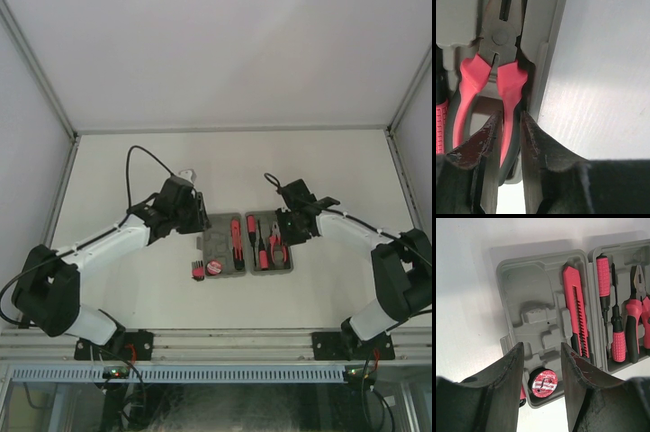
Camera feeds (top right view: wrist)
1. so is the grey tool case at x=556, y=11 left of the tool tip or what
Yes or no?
No.
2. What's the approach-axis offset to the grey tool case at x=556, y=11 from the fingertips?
3.1 centimetres.
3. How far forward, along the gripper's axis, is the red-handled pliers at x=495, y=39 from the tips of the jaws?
2.8 centimetres.
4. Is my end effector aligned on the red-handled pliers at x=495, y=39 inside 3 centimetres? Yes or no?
No.
